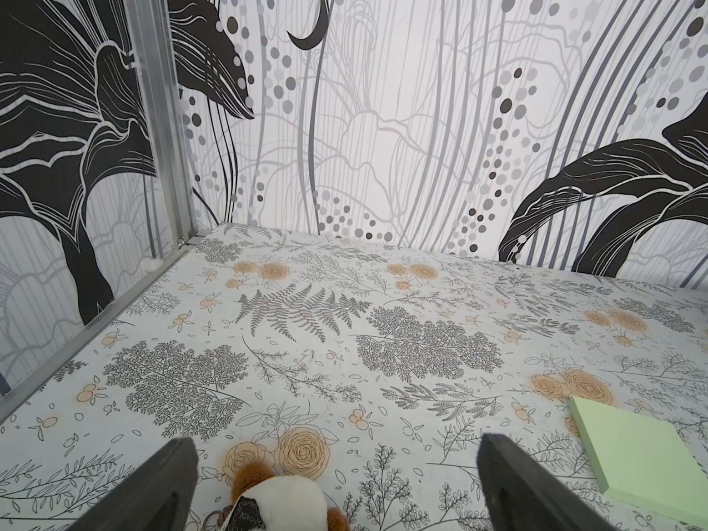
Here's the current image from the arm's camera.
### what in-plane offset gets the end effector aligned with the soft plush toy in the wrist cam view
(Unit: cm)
3 to the left, then 9 down

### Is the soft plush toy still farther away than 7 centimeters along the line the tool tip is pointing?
No

